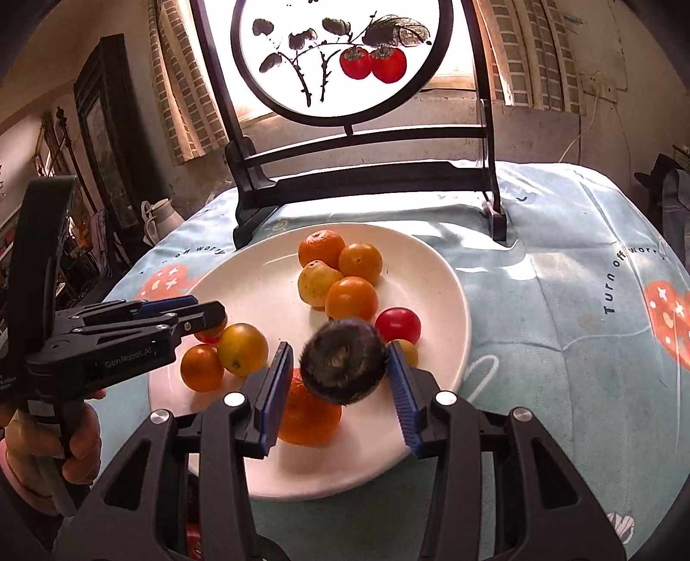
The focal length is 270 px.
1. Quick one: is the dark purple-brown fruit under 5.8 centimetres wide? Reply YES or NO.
YES
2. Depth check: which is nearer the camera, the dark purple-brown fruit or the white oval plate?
the dark purple-brown fruit
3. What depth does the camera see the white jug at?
79.6 centimetres
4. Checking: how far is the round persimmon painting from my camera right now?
22.6 centimetres
